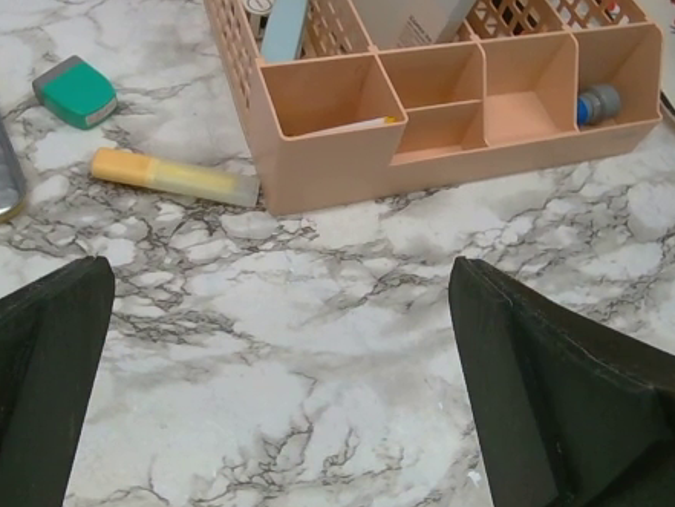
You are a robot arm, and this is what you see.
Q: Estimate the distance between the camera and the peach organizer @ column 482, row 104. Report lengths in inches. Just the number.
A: 17
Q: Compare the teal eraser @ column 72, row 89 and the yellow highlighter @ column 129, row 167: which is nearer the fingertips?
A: yellow highlighter
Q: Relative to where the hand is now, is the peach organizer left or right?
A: right
